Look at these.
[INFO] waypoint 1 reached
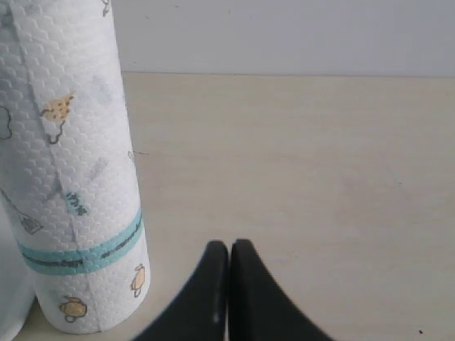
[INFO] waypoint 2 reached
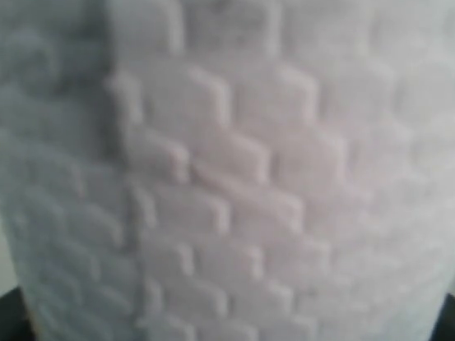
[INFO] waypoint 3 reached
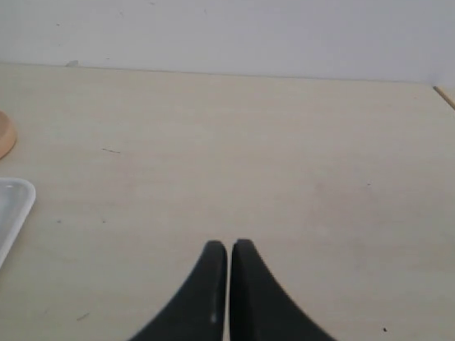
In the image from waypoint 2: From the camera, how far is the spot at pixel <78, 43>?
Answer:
4 cm
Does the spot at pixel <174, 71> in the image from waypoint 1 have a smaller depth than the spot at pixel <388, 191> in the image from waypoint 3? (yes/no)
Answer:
no
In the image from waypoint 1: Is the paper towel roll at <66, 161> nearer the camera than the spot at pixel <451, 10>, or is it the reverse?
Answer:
the paper towel roll at <66, 161>
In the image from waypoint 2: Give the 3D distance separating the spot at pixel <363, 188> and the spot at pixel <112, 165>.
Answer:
3 cm
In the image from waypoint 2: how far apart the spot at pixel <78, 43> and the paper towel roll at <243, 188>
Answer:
2 cm
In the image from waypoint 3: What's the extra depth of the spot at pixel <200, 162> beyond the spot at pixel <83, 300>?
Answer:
16 cm
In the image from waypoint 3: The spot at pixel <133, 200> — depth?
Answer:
40 cm
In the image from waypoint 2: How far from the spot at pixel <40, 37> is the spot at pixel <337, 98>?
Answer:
3 cm
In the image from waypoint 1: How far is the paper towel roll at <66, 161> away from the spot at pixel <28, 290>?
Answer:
15 cm
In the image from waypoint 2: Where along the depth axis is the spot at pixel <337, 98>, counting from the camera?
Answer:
4 cm
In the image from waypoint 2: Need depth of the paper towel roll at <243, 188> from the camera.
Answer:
5 cm
